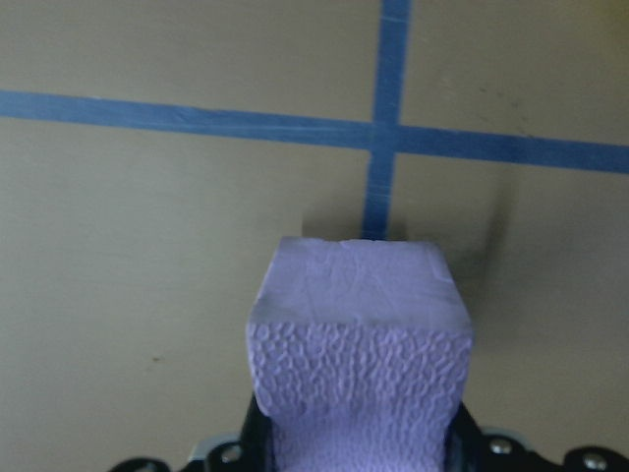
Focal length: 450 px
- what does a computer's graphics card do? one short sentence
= it draws the images that get shown on the screen.
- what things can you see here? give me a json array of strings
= ["pale purple-blue block", "blue tape strips", "black gripper parts with bolts"]
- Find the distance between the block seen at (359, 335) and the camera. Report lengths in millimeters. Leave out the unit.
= 119
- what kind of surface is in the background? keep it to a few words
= a flat, plain greyish-beige surface
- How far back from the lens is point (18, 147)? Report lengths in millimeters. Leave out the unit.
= 184
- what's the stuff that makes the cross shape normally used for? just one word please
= masking
